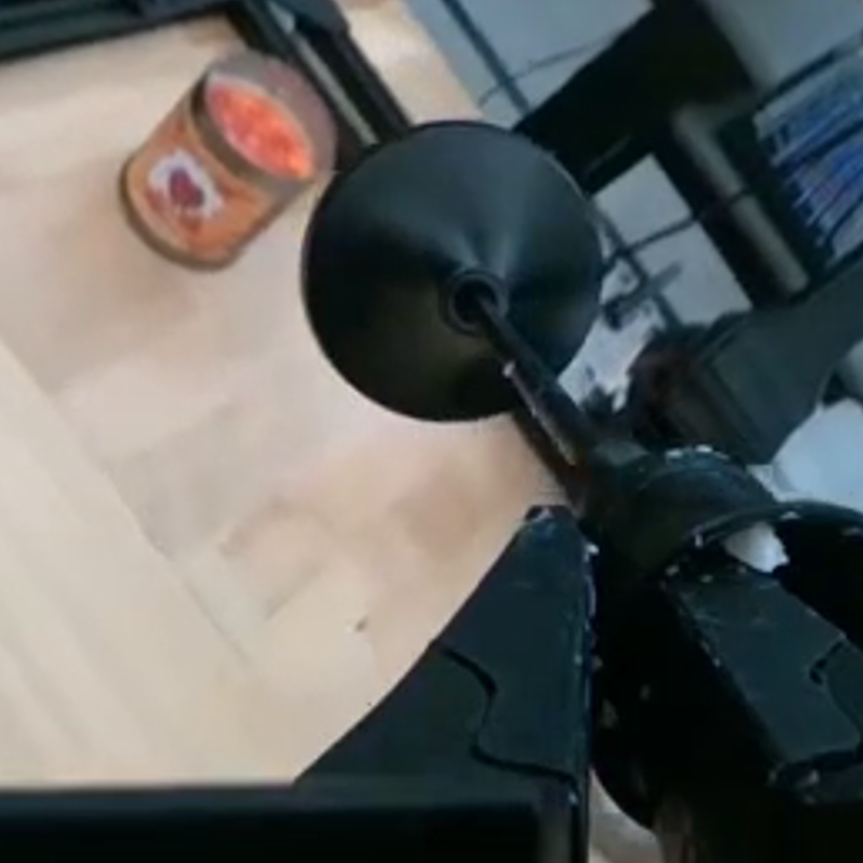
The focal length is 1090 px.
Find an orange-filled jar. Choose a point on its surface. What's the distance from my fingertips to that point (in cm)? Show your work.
Where the fingertips would meet: at (587, 545), depth ≈ 11.0 cm
Orange-filled jar: at (235, 148), depth ≈ 50.7 cm
Ahead = object depth - fingertip depth = 50.7 - 11.0 = 39.7 cm
Right of the fingertips ≈ -12.8 cm
Down from the fingertips ≈ -11.6 cm
Total distance = √(ahead² + right² + down²) = √(39.7² + (-12.8)² + (-11.6)²) = 43.3 cm
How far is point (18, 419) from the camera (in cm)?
31.1
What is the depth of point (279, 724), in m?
0.324
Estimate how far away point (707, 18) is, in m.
0.875
